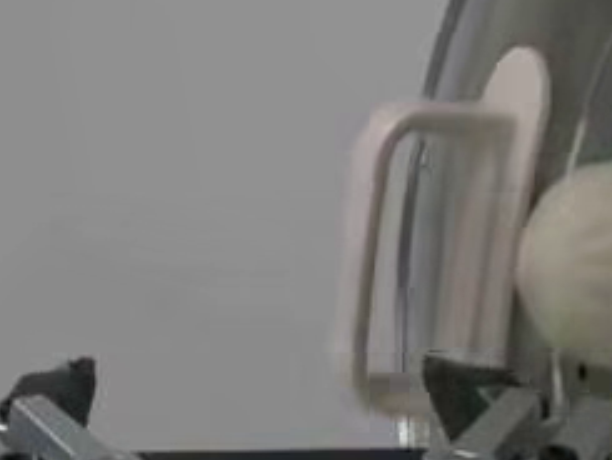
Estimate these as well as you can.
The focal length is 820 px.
* **pixel <345, 166> distance to camera:** 575mm
* **estimated depth of pixel <286, 221>:** 571mm
* **extra depth of pixel <238, 343> over pixel <553, 3>:** 240mm
* **pixel <420, 28> depth:** 571mm
* **pixel <198, 106> distance to camera:** 550mm
* **pixel <281, 308> depth estimate:** 577mm
* **d(pixel <281, 308>, pixel <345, 166>):** 108mm
